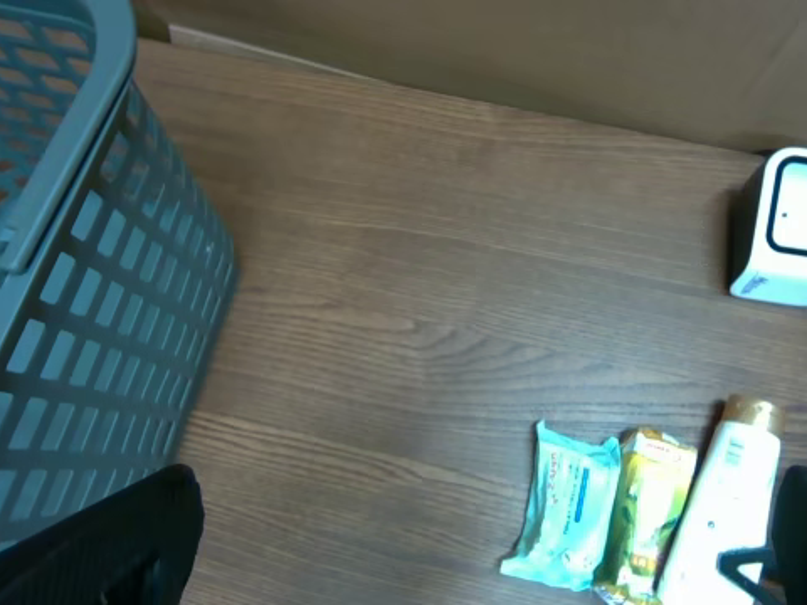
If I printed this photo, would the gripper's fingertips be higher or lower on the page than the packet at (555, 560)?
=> higher
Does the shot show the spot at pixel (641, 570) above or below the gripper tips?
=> below
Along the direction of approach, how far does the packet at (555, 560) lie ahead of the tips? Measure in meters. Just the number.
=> 0.226
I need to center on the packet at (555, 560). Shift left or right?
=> right
